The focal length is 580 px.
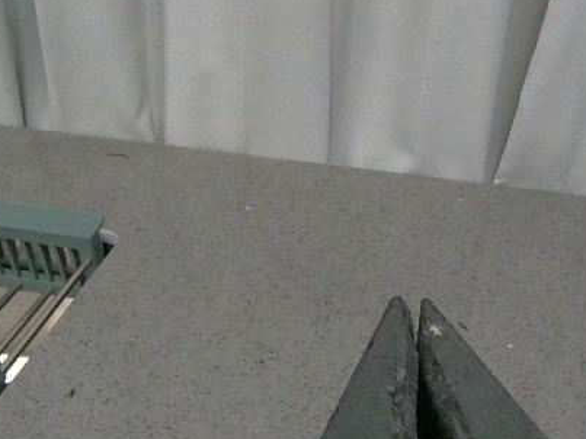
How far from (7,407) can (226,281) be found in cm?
18.9

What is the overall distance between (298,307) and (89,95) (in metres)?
0.41

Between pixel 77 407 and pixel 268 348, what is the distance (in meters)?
0.14

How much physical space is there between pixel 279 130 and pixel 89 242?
0.859 feet

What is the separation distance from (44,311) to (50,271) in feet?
0.15

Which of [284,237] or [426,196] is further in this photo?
[426,196]

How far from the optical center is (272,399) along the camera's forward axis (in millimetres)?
418

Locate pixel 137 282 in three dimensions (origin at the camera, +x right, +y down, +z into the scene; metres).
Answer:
(-0.136, 0.056, 0.528)

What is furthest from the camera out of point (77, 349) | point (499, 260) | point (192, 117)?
point (192, 117)

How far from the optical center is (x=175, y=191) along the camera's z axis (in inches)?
25.70

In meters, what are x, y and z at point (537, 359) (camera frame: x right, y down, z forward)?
(0.193, 0.111, 0.443)

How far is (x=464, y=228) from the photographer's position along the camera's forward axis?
1.929 feet

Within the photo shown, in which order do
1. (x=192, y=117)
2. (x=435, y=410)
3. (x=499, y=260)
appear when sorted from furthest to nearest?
(x=192, y=117) > (x=499, y=260) > (x=435, y=410)

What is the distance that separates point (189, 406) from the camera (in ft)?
1.36

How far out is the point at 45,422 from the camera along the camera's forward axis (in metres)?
0.41

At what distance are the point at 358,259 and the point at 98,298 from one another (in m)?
0.23

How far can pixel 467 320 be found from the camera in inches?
18.90

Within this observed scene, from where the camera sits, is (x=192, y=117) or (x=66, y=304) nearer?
(x=66, y=304)

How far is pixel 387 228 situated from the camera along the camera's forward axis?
1.932 feet

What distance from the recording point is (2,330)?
529 mm

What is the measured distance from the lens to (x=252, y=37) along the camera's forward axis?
638 millimetres

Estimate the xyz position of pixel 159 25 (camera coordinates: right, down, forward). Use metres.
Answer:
(-0.150, -0.219, 0.665)

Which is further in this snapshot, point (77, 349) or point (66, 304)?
point (66, 304)
